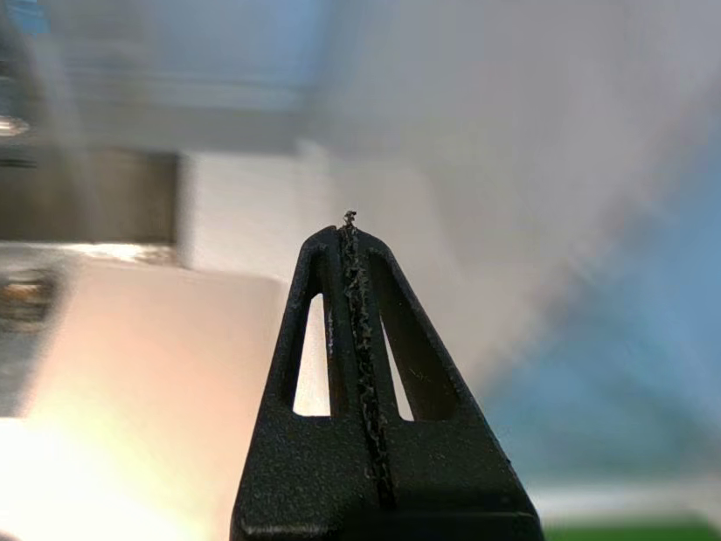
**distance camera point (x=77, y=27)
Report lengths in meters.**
around 0.712m

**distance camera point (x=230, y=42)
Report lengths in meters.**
around 0.768m

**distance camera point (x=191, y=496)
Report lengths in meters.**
around 0.509m

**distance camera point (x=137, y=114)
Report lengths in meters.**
around 0.795m

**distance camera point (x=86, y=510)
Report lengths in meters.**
around 0.481m

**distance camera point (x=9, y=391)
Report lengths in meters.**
around 0.714m

